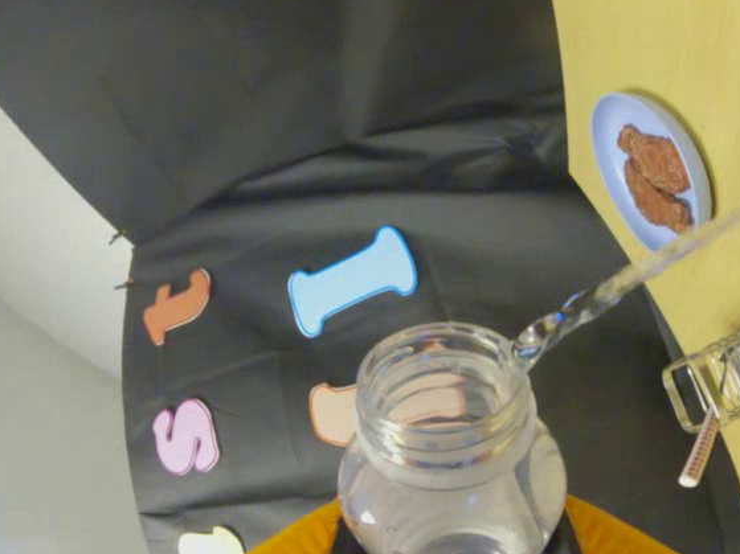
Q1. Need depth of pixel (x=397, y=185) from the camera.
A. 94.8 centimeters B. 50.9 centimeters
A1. A

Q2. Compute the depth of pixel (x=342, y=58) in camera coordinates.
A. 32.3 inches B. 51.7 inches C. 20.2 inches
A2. A

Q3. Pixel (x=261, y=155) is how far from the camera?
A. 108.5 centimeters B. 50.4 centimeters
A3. A

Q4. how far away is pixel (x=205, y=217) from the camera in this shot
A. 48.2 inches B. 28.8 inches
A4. A

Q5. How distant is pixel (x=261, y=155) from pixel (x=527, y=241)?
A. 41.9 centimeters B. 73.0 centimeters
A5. B

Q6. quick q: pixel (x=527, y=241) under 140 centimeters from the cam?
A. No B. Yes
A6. B

